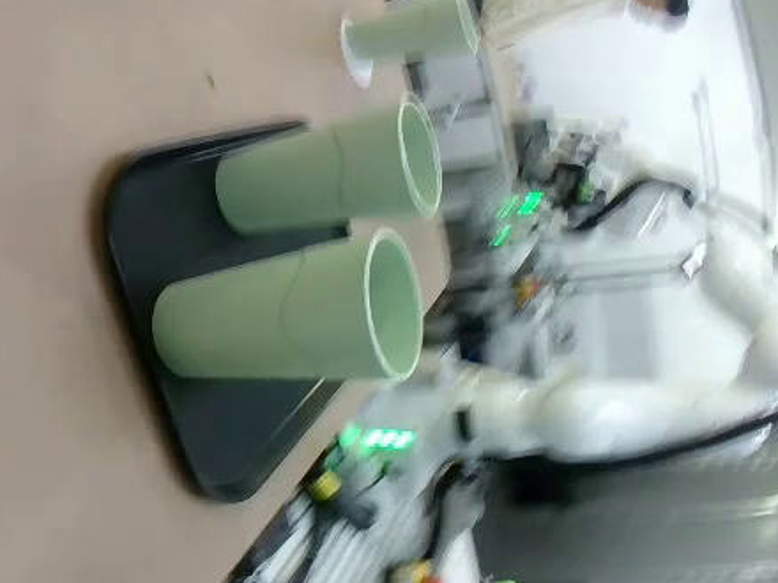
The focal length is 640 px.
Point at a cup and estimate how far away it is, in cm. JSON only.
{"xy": [329, 310], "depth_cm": 32.4}
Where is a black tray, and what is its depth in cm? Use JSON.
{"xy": [234, 428], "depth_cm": 47.5}
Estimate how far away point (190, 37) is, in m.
0.450
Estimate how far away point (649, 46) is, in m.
2.539
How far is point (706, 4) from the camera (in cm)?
236.1
